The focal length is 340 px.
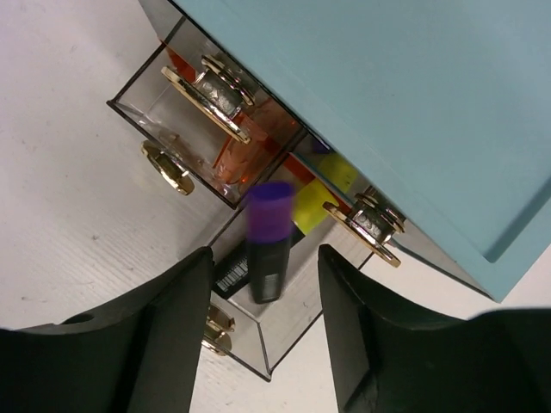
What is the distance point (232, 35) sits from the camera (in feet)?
0.299

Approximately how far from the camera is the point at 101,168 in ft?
0.740

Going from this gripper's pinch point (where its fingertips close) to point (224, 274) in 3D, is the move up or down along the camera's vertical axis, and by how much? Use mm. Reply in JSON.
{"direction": "down", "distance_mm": 26}

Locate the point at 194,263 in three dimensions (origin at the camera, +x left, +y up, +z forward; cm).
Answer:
(2.9, -1.9, 11.9)

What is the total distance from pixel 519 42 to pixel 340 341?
109 millimetres

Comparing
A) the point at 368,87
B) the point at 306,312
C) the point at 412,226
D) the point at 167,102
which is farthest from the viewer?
the point at 306,312

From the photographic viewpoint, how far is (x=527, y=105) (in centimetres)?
11.1

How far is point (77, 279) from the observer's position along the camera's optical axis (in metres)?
0.234

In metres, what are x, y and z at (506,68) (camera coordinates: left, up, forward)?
(-0.074, 0.045, 0.108)

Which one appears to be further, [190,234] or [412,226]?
[190,234]

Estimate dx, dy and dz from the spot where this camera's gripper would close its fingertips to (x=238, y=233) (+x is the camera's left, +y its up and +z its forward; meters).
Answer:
(0.023, 0.001, 0.100)

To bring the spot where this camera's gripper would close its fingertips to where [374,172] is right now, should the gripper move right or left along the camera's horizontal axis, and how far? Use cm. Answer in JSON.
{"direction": "right", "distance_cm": 3.5}

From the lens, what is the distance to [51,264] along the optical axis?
0.230m

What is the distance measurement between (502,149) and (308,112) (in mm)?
68

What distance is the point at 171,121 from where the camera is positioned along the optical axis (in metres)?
0.229

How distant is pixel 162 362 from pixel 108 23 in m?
0.217

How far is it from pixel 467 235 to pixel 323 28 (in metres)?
0.081

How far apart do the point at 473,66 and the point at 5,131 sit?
256 millimetres

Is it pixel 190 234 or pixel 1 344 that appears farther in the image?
pixel 190 234

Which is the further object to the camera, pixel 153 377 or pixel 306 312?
pixel 306 312

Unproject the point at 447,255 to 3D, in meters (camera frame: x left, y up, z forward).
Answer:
(-0.057, -0.016, 0.114)

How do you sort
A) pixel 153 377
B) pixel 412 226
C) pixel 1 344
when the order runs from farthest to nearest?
pixel 412 226 > pixel 153 377 > pixel 1 344

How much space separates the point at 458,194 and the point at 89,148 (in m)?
0.217

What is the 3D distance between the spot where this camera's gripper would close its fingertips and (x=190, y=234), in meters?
0.109

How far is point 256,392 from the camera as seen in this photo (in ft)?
0.891

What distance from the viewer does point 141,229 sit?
0.236 metres

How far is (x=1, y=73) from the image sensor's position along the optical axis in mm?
207
